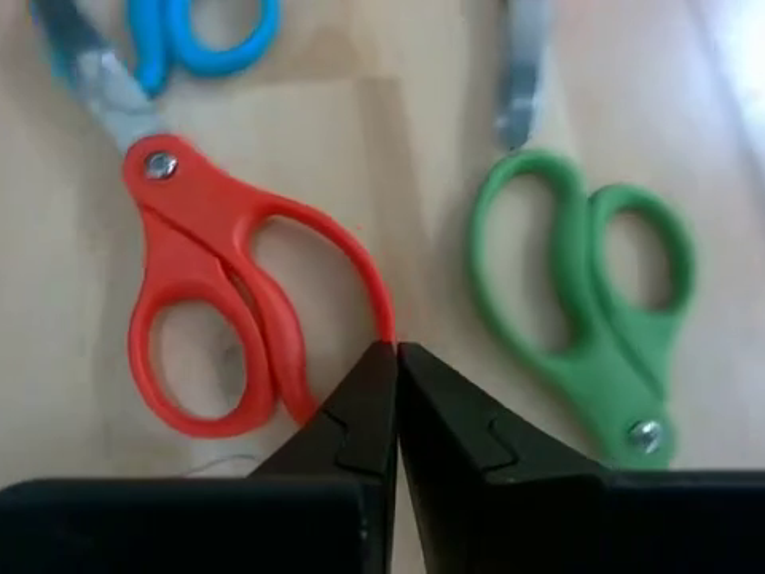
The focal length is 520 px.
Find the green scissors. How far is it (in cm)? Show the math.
Pixel: (609, 372)
Opposite edges: (475, 295), (681, 321)
Apparent size = √((681 − 475)² + (321 − 295)²) = 208 px
Real size ≈ 4.9 cm
Distance = focal length × real size ÷ apparent size = 520 × 4.9 ÷ 208 = 12.2 cm
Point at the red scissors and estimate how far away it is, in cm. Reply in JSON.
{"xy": [203, 208], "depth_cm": 11.7}
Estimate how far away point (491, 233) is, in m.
0.127
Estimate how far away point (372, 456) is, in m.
0.062
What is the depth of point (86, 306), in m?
0.116
